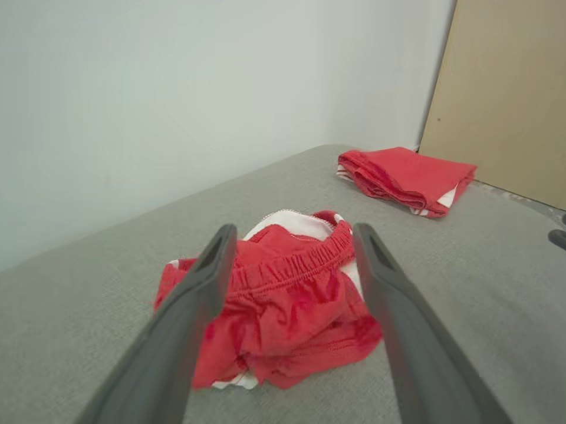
Question: What's the camera depth reading for the spot at (317, 261), in centimetres? Use a full sentence.
Answer: The z-distance from the camera to the spot at (317, 261) is 19.5cm.

Question: the cloth near (290, 254) further from lens than the spot at (405, 63)
Yes or no?
Answer: no

Question: Check if the tan board near (549, 99) is closer to camera than the spot at (108, 219). Yes or no?
Answer: no

Question: In this picture, how far from the camera is the spot at (355, 165), in centimetres? Use a full sentence.
Answer: The distance from the camera to the spot at (355, 165) is 45.0cm.

